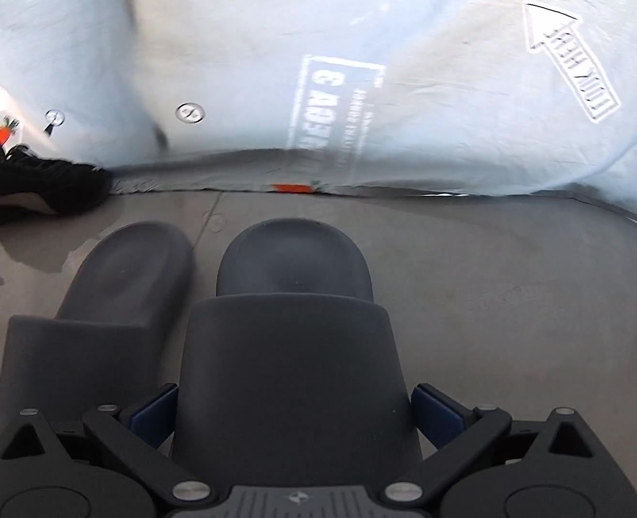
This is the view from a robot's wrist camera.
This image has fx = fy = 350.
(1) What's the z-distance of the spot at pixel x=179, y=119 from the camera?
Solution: 0.363 metres
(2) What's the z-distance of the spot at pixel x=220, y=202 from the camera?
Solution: 0.365 metres
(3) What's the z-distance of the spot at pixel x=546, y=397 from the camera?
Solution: 0.191 metres
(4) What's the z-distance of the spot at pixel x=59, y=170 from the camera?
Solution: 0.342 metres
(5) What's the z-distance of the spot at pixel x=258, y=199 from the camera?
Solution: 0.364 metres
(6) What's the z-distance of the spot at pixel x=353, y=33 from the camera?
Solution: 0.298 metres
